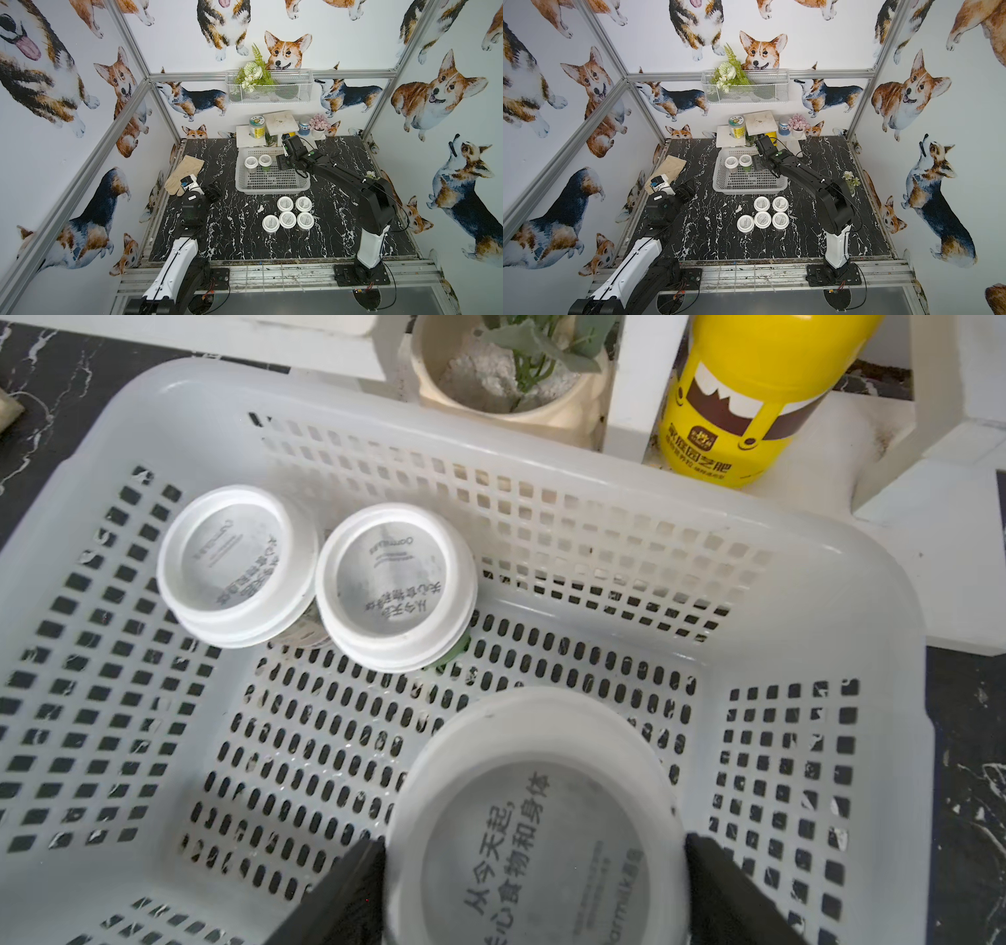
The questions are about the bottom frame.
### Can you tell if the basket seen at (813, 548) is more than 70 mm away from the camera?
yes

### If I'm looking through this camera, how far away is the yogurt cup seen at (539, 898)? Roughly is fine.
roughly 85 mm

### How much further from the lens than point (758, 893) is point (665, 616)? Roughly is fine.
roughly 164 mm

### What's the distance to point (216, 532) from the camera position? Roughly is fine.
roughly 218 mm

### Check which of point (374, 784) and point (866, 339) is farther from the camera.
point (374, 784)

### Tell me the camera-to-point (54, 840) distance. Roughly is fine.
roughly 220 mm

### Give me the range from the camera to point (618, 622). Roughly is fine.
roughly 254 mm

